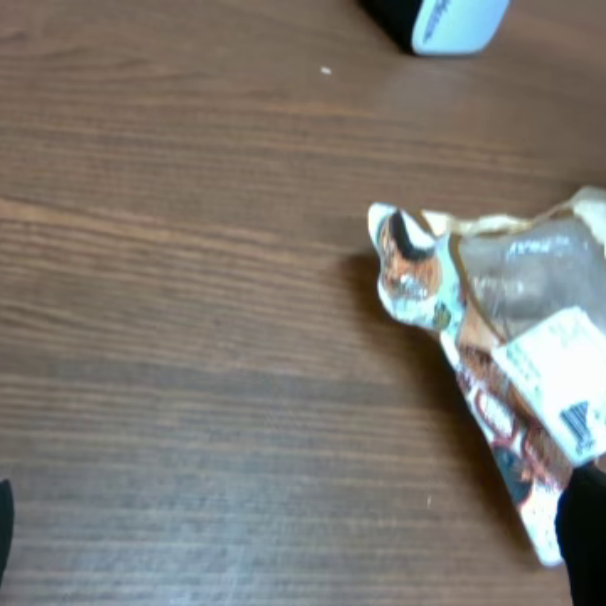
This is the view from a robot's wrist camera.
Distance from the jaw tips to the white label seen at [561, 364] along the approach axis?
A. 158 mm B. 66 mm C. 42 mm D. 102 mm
D

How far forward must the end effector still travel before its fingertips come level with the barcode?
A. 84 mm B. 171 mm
A

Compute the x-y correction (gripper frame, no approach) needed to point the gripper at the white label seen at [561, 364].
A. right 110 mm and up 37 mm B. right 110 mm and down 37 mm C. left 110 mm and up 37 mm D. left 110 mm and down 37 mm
B

